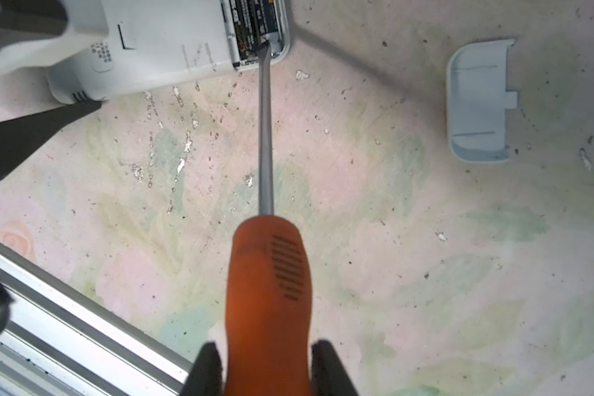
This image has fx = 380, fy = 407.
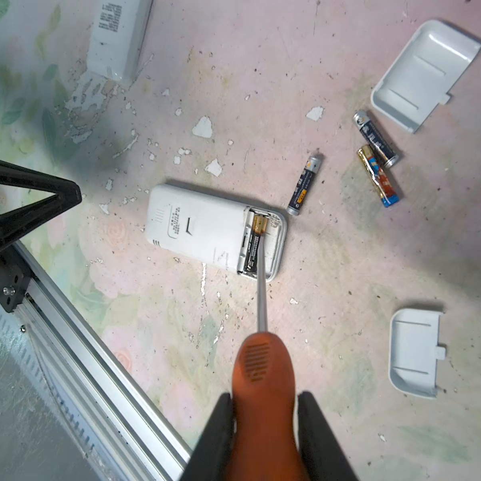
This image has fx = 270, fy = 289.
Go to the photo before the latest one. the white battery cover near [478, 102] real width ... 34 mm.
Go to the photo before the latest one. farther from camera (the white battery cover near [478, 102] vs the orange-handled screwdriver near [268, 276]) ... The white battery cover.
